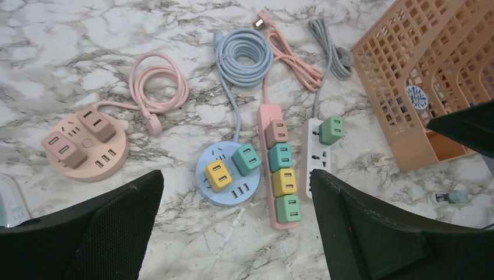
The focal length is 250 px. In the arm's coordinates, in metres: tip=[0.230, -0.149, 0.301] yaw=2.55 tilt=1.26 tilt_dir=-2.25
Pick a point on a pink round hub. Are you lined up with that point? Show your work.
Pink round hub: pixel (108, 160)
Where the gripper would land, going straight down: (197, 217)
Offset right in the picture ≈ -0.142 m
Offset up in the picture ≈ 0.078 m
Picture right, in the arm's axes = (cos(yaw), sin(yaw)) = (cos(2.55), sin(2.55)) = (-0.830, 0.558)
Picture up, in the arm's axes = (-sin(yaw), cos(yaw)) = (-0.558, -0.830)
Move = offset right · picture right + offset up · picture up = -0.142 · (-0.830, 0.558) + 0.078 · (-0.558, -0.830) = (0.074, -0.144) m
New position = tip + move = (0.230, -0.149) + (0.074, -0.144) = (0.304, -0.293) m
Distance to move = √(0.074² + (-0.144)²) = 0.162 m
Lined up (within 0.02 m)? 0.162 ≥ 0.02, so no
